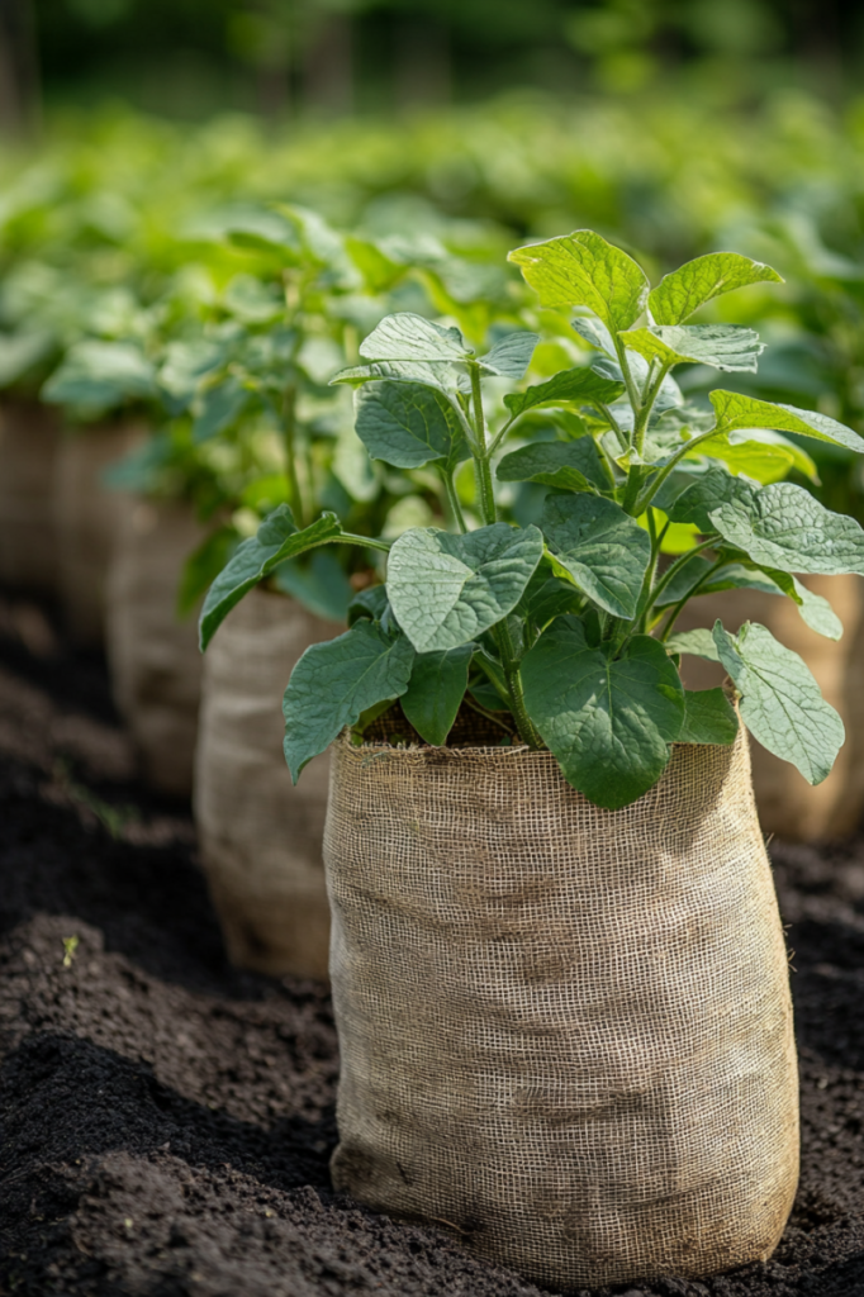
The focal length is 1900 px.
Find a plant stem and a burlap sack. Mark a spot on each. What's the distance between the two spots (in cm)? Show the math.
Plant stem: at (292, 452), depth ≈ 159.7 cm
Burlap sack: at (561, 1011), depth ≈ 120.9 cm
Offset across the image ≈ 44.3 cm
Depth offset = 159.7 - 120.9 = 38.8 cm
Total distance = √(offset across the image² + depth offset²) = √(44.3² + 38.8²) = 58.9 cm
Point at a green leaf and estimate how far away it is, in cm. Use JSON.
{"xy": [603, 711], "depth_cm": 118.0}
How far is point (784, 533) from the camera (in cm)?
122.3
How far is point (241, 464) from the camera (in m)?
1.864
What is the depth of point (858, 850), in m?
1.865
